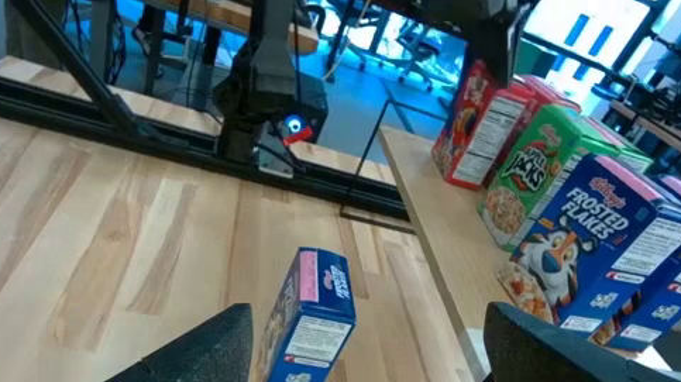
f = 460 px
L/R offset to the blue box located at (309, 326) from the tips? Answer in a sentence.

That's 2.9 cm to the left.

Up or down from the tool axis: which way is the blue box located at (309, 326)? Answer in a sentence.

You'd move down.

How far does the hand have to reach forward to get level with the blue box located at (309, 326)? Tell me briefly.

18.6 cm.

